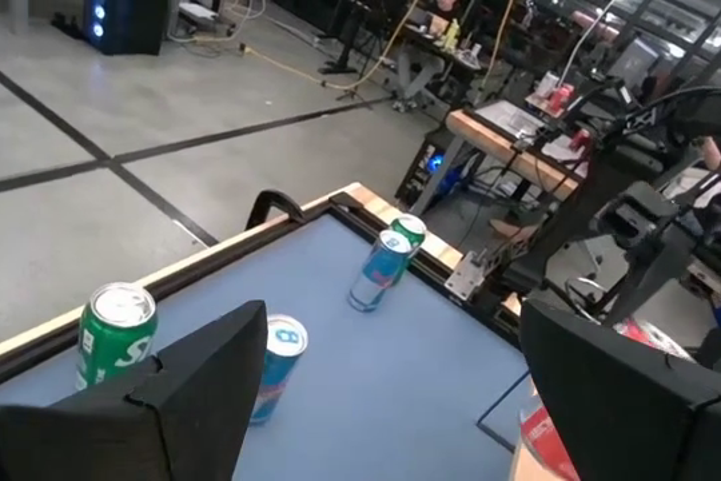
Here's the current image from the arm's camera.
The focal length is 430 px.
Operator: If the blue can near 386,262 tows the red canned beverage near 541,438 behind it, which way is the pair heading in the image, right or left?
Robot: left
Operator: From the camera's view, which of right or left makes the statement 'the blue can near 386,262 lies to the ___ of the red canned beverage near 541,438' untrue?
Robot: right
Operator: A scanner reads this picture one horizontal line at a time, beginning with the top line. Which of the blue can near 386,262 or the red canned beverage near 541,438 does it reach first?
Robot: the blue can
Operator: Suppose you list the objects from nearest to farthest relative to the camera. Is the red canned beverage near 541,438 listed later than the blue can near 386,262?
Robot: no
